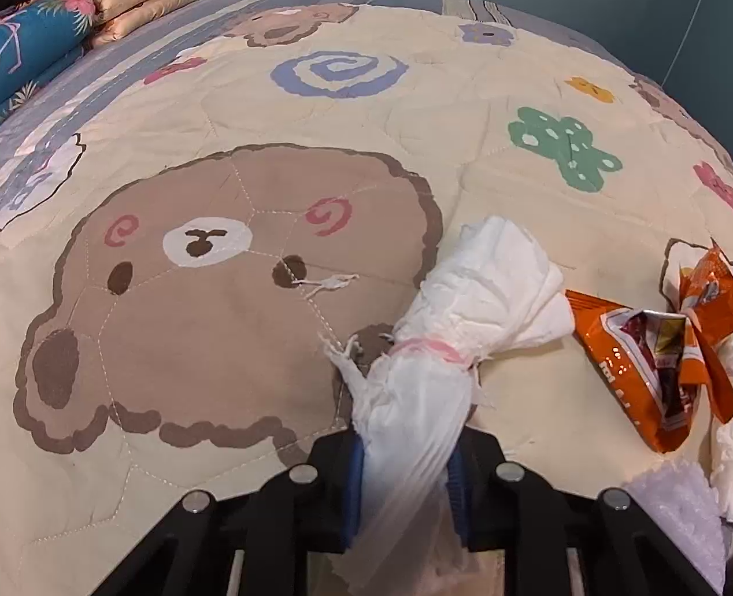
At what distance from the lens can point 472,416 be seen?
117 mm

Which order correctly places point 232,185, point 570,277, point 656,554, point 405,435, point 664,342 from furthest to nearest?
point 232,185 → point 570,277 → point 664,342 → point 405,435 → point 656,554

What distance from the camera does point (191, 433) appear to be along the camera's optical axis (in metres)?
0.11

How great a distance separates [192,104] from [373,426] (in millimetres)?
282

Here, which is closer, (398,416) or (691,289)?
(398,416)

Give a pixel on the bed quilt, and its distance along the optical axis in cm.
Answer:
[173,302], 14.0 cm

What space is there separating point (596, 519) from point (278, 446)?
9.9 cm

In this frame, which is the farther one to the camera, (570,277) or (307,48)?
(307,48)

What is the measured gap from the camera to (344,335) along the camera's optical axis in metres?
0.13

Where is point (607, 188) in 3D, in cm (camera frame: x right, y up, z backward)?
(15.9, 7.7, -18.9)

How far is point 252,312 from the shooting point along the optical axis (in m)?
0.14

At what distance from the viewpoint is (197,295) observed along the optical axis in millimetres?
143

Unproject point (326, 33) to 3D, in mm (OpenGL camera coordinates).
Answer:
(-53, 298, -318)

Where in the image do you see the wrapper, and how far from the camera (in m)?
(670, 354), 0.112 m

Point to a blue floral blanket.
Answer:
[5,65]

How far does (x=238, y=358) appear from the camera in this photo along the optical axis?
129 millimetres

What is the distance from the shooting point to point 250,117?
219mm

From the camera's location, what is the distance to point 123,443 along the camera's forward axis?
106mm

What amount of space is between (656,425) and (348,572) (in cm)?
13.1

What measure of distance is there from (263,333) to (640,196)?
0.833 ft
